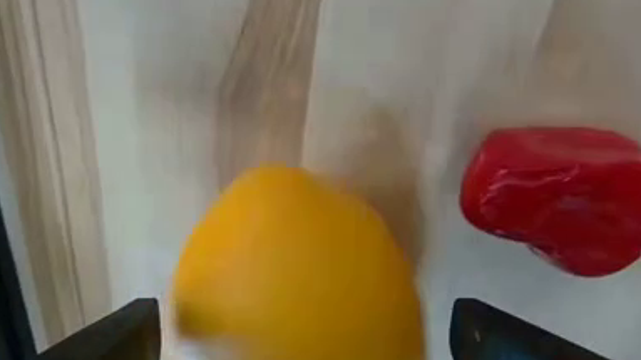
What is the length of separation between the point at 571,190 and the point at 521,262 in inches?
1.26

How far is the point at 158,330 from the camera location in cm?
9.9

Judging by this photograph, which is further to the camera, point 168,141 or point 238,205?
point 168,141

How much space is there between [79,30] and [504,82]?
3.62 inches

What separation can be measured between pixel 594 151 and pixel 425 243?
41 millimetres

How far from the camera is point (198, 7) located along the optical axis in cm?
11.4

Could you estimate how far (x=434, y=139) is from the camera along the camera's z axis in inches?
4.61

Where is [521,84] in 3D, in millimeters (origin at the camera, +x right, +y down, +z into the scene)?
(37, -18, 109)

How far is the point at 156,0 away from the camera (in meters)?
0.12

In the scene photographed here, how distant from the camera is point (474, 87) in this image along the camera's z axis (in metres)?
0.11

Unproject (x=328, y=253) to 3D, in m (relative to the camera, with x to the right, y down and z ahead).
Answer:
(0.001, 0.013, 0.096)

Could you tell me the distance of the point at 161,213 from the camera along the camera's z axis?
0.463ft

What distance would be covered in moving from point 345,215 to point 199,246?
0.03 metres

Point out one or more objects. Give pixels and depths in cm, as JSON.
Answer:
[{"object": "orange fruit", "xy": [300, 320], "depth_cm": 9.2}]

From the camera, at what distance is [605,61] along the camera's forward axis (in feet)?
0.34

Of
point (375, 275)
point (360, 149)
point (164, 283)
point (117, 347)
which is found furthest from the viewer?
point (164, 283)

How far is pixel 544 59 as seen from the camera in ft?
0.35
